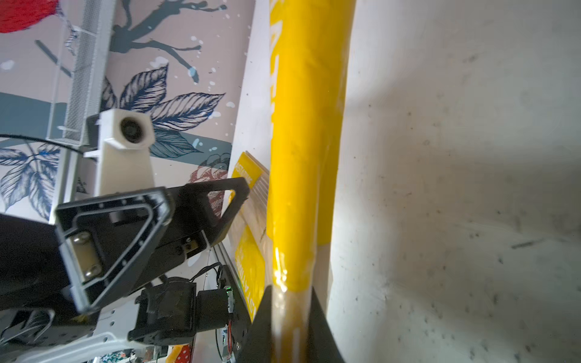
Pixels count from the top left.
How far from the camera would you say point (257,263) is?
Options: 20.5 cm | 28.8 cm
28.8 cm
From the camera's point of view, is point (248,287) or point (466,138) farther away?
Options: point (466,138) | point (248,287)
point (248,287)
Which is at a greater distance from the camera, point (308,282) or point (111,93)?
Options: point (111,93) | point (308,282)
point (111,93)
